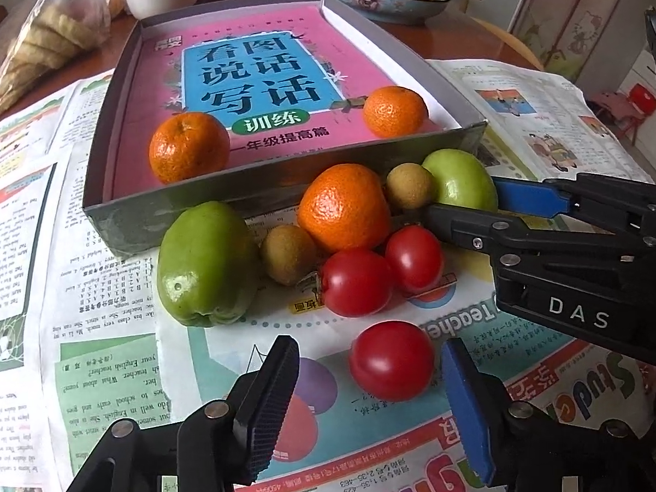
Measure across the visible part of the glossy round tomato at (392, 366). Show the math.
True size ≈ 3.1 cm
Edge pixels: (392, 320), (392, 402)
Size in pixels = 402 − 320 = 82 px
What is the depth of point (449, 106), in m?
0.21
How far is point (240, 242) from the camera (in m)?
0.12
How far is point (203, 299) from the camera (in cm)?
10.9
